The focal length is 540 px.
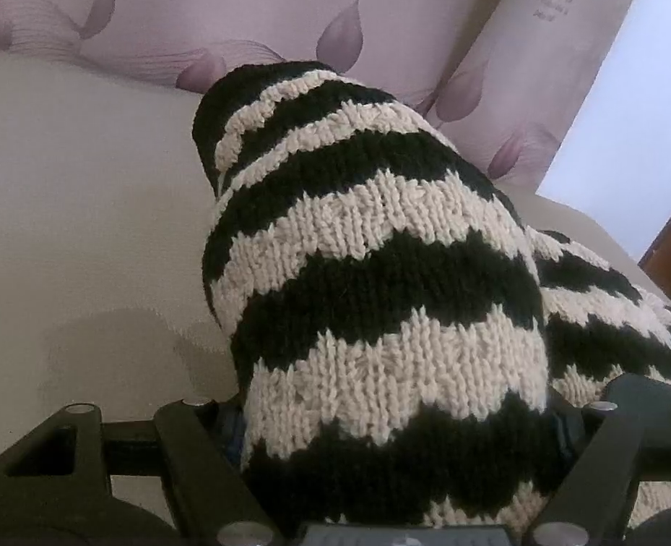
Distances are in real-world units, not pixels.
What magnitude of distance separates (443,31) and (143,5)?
326 mm

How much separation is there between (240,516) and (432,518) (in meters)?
0.033

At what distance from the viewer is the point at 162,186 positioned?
38.2 centimetres

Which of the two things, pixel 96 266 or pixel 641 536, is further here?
pixel 96 266

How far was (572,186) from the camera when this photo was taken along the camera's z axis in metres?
0.818

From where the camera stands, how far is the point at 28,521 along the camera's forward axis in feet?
0.203

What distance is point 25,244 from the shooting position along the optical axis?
0.279m

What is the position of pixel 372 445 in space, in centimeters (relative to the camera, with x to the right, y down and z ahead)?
(0.6, 2.9, 8.7)

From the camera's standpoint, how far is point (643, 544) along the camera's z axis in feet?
0.173

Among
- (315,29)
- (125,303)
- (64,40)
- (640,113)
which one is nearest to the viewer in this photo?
(125,303)

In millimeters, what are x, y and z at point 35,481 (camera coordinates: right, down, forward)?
(-48, 32, 71)

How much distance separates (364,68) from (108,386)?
1.501 feet

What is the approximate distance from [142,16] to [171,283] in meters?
0.302

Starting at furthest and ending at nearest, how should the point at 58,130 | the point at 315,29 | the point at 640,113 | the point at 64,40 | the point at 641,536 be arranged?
the point at 640,113
the point at 315,29
the point at 64,40
the point at 58,130
the point at 641,536

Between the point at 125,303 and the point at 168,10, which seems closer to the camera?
the point at 125,303

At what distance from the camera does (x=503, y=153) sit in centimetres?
69.7

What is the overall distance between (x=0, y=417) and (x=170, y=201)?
0.209 meters

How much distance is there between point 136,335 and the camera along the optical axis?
266 millimetres

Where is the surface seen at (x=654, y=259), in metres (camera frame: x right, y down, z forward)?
(0.684, -0.027, 1.023)

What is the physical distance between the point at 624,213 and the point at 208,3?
805 mm

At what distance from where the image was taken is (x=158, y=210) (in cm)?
35.6

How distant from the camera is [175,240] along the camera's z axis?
13.39 inches

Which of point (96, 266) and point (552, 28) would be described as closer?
point (96, 266)
